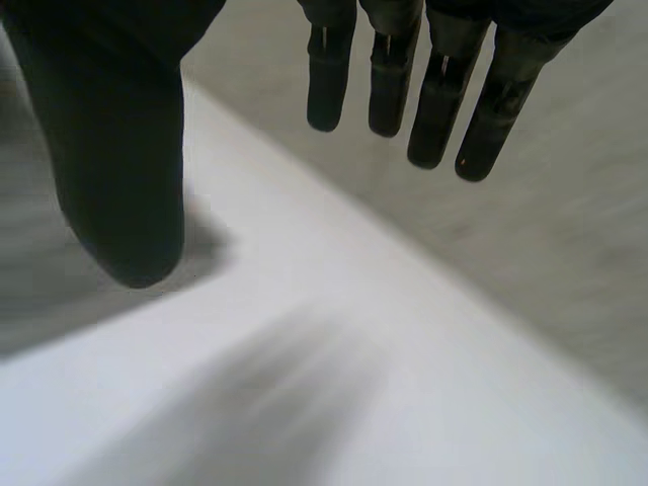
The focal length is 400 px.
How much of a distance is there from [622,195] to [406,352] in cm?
38.5

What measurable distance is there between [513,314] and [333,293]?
1.161 ft

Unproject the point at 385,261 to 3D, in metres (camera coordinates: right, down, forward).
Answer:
(0.089, 0.030, 0.550)

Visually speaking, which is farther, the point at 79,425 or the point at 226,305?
the point at 226,305

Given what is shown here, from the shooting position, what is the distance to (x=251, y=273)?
37.7cm

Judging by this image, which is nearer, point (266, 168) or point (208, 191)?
point (208, 191)

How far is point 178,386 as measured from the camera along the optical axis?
9.78 inches

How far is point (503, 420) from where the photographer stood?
36.8 centimetres

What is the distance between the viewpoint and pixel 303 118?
74.0 centimetres

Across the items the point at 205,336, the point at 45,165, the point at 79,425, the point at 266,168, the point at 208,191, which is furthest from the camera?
the point at 266,168

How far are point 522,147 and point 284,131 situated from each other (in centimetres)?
41.5

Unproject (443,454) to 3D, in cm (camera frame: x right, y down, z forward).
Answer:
(9.2, 16.0, 29.5)

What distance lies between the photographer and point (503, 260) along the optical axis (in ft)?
2.00

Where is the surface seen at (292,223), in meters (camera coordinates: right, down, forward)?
(-0.036, -0.021, 0.507)

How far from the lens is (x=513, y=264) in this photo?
0.60 m

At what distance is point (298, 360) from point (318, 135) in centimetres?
50.7

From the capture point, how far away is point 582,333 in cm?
57.5

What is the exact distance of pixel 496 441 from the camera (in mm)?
335

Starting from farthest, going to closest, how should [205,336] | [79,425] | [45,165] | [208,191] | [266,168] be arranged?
[266,168], [208,191], [45,165], [205,336], [79,425]

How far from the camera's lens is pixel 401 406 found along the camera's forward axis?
1.048 feet

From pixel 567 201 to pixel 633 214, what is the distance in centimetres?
7.8

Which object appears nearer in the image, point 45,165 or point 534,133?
point 45,165

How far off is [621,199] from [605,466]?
0.33m
